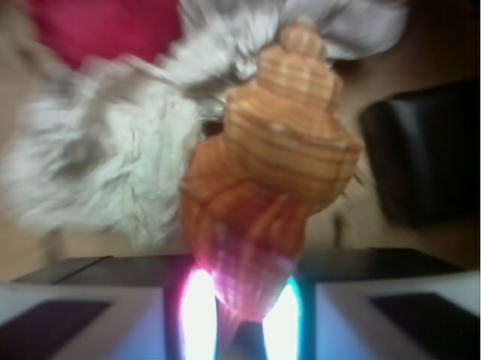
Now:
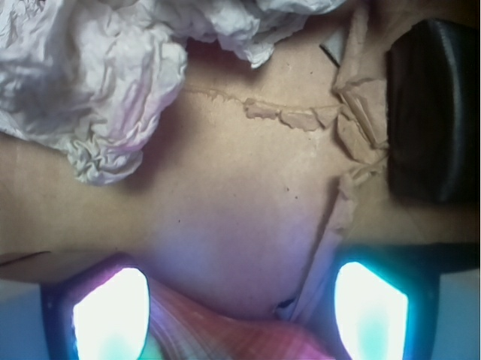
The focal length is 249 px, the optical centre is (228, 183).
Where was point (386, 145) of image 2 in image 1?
[370, 181]
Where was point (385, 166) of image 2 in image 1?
[373, 195]
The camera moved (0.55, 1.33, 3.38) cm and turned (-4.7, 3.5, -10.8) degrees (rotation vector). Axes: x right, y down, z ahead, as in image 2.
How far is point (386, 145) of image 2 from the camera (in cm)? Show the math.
Match in image 1: (370, 181)
Lens distortion: too large to triangulate
Depth ~ 7.6 cm
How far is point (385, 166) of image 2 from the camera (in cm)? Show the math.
Match in image 1: (373, 195)
Lens distortion: small
Corrected for the turn = (373, 195) rotated by (4.7, -3.5, 10.8) degrees = (350, 199)
Shift in x = 350 - 385 = -35 px
Pixels from centre = 350 - 228 = 122 px
Depth = (focal length * move right - pixels from centre * move ahead) / shift = (249 * 0.55 - 122 * 3.38) / (-35) = (136.95 - 412.36) / (-35) = -275.41 / (-35) = 7.9 cm
